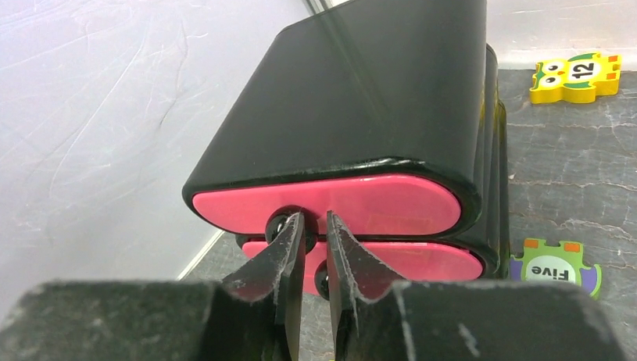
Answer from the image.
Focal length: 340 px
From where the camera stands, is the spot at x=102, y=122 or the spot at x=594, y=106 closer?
The spot at x=594, y=106.
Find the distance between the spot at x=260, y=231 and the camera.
23.0 cm.
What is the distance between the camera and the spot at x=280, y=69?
25.8 cm.
